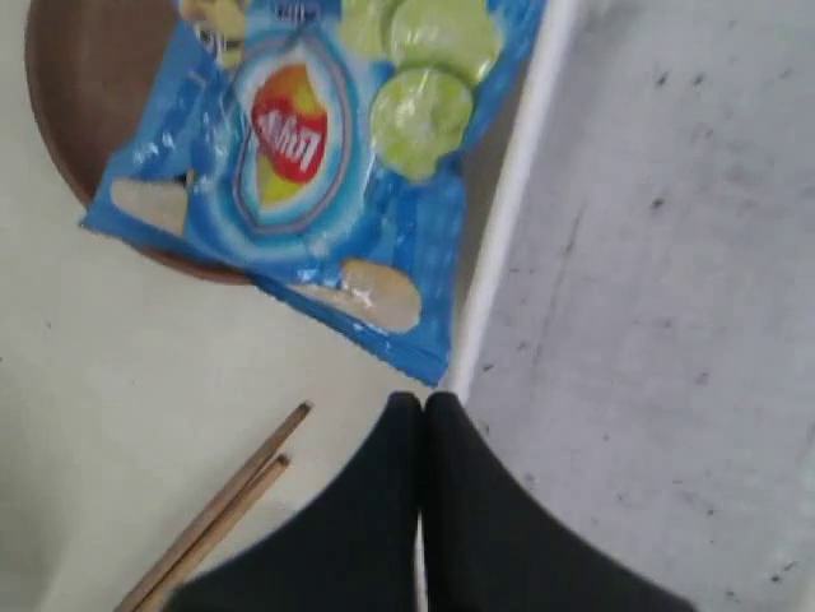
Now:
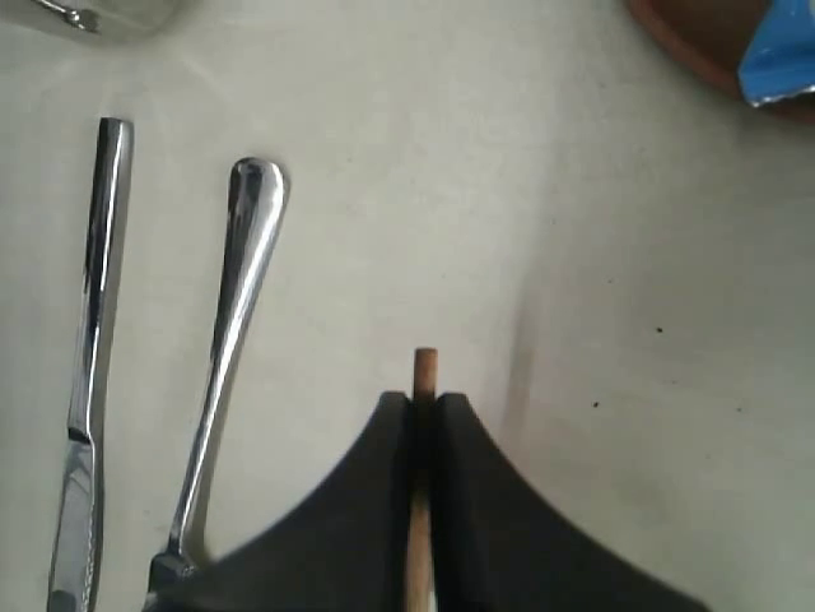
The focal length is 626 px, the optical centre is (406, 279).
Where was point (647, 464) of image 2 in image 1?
[24, 415]
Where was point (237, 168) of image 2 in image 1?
out of view
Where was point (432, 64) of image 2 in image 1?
out of view
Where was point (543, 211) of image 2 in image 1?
[0, 226]
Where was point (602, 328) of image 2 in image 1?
[18, 319]
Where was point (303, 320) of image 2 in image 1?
out of view
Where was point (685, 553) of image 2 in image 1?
[33, 476]
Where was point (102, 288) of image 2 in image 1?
out of view
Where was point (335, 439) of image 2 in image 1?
out of view
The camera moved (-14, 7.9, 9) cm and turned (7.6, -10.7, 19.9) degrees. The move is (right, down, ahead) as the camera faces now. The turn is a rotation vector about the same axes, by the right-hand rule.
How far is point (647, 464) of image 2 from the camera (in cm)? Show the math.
In image 1: (24, 415)
Lens distortion: small
Without the rotation = (24, 415) rotated by (-7.6, 10.7, -19.9) degrees = (232, 589)
Shift in x = 232 - 647 = -415 px
Pixels from centre = 232 - 406 = -174 px
Depth = (focal length × move right - pixels from centre × move ahead) / shift = (626 × (-14) - (-174) × 9) / (-415) = (-8764 - (-1566)) / (-415) = -7198 / (-415) = 17.3 cm
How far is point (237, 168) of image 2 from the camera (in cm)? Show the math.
In image 1: out of view, so can't triangulate
Estimated depth ≈ 20.0 cm
